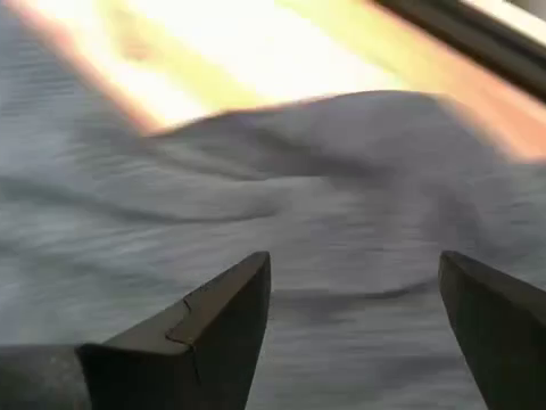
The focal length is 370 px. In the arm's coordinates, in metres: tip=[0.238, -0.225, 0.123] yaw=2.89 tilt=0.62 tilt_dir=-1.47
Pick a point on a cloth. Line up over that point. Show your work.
Cloth: pixel (353, 182)
Spot straight below the gripper: (391, 279)
Gap right in the picture: about -0.022 m
Gap up in the picture: about 0.060 m
Picture right, in the arm's axes = (cos(yaw), sin(yaw)) = (cos(2.89), sin(2.89)) = (-0.969, 0.249)
Picture up, in the arm's axes = (-sin(yaw), cos(yaw)) = (-0.249, -0.969)
Move = gap right * picture right + gap up * picture up = -0.022 * (-0.969, 0.249) + 0.060 * (-0.249, -0.969) = (0.006, -0.064) m
New position = tip + move = (0.238, -0.225) + (0.006, -0.064) = (0.244, -0.289) m
Length of the move = sqrt(0.006^2 + (-0.064)^2) = 0.064 m
Lined up to begin with (within 0.02 m)? 0.064 >= 0.02, so no
